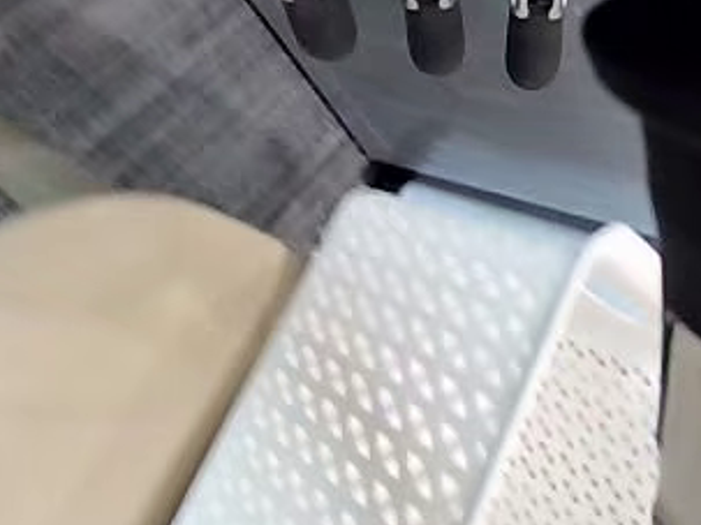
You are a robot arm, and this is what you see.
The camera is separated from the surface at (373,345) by 258 mm.
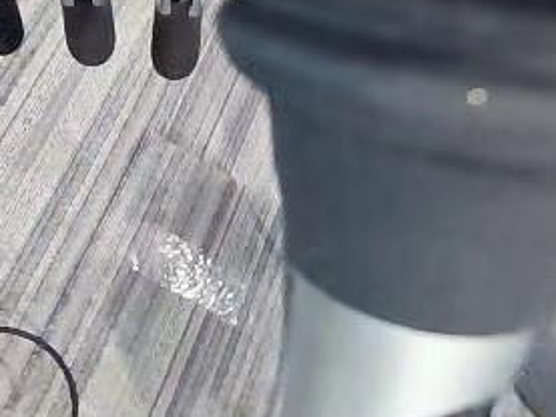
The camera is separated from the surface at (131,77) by 651 mm.
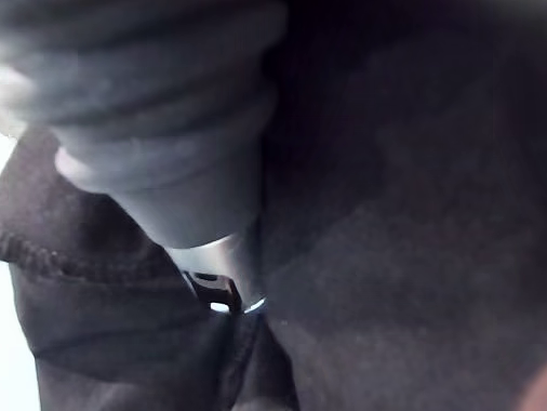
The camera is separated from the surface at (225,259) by 69 mm.
